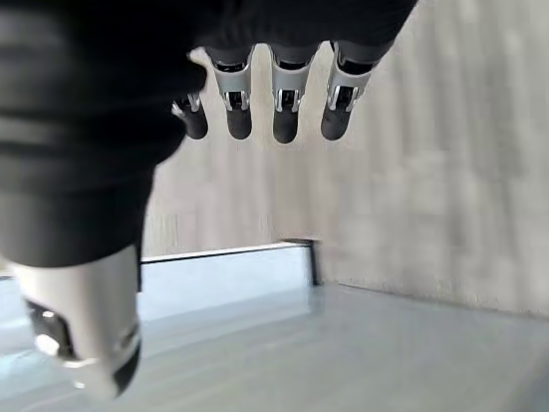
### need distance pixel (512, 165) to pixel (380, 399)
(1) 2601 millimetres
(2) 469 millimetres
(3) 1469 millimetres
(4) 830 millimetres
2

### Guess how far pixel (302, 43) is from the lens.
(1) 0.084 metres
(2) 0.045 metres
1

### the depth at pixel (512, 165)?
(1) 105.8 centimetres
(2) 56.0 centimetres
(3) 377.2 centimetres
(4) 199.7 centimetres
2

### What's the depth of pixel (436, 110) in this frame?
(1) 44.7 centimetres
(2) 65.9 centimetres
2

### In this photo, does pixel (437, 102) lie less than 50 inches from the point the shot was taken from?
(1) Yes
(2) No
1

